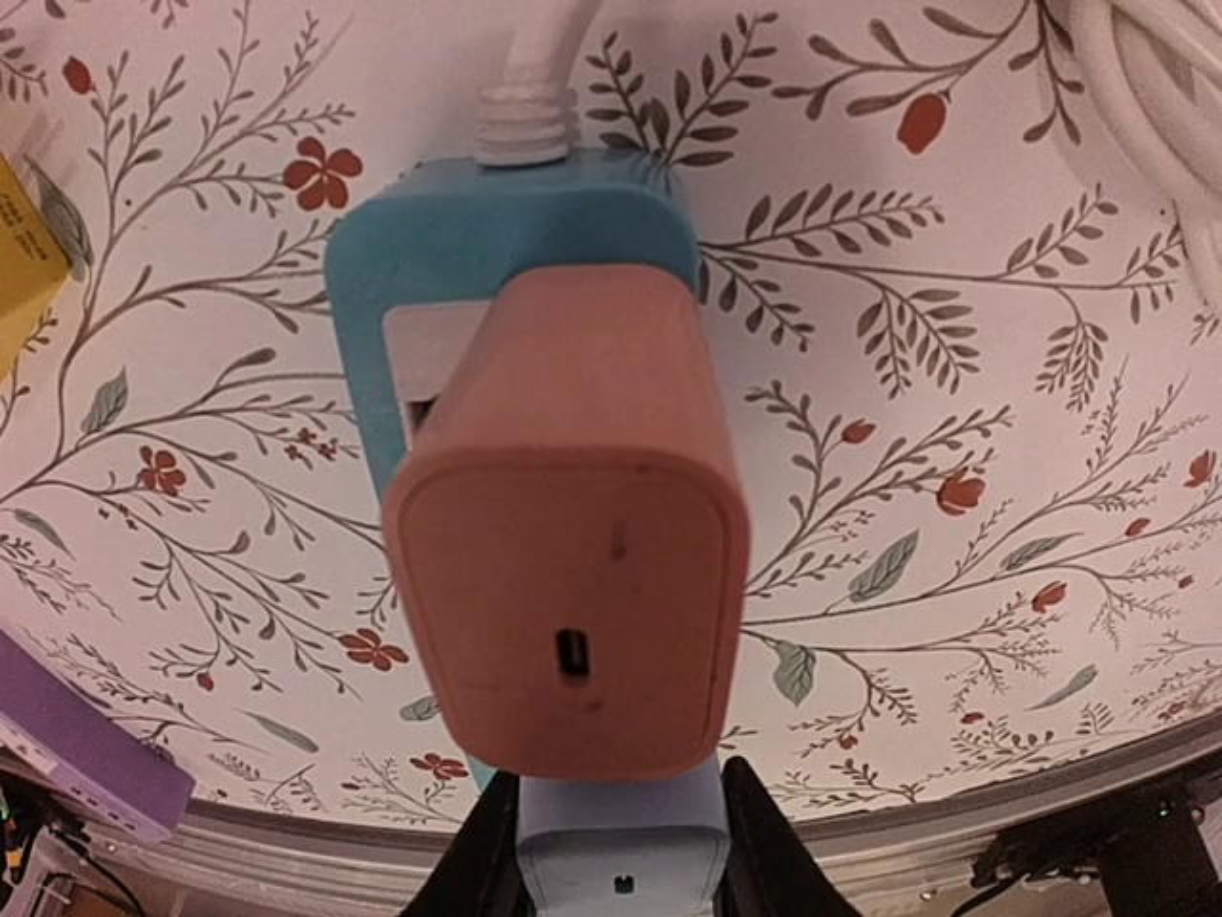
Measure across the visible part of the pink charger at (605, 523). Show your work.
Real size ≈ 2.6 cm
Edge pixels: (384, 523), (747, 523)
Size in the image = 747 - 384 = 363 px
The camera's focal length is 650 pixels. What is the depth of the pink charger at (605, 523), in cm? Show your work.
Depth = focal length · real size / size in the image = 650 · 2.6 / 363 = 4.7 cm
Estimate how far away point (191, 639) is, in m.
0.170
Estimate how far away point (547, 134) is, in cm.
8.3
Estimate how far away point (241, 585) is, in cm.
15.4
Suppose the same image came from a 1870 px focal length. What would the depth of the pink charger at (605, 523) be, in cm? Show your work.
Depth = focal length · real size / size in the image = 1870 · 2.6 / 363 = 13.4 cm
